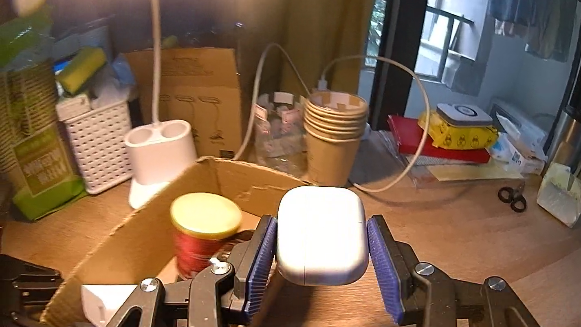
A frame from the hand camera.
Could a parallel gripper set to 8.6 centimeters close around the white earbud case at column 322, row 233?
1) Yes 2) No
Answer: 1)
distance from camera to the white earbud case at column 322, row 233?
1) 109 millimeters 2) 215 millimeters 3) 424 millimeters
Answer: 1)
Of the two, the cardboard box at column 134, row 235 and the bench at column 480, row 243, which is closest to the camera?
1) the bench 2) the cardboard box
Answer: 2)
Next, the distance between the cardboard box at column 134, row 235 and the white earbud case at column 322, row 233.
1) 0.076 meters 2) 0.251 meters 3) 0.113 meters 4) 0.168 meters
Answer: 4)
